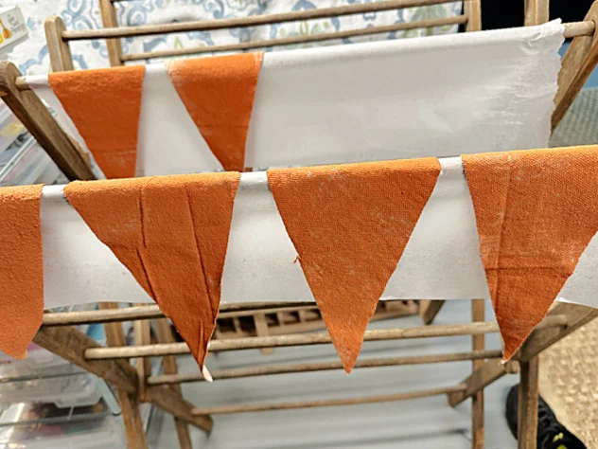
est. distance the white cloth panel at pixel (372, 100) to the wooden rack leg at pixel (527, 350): 31.5 cm
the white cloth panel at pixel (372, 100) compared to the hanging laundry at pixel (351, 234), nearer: The hanging laundry
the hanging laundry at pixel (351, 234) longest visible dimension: 15.7 cm
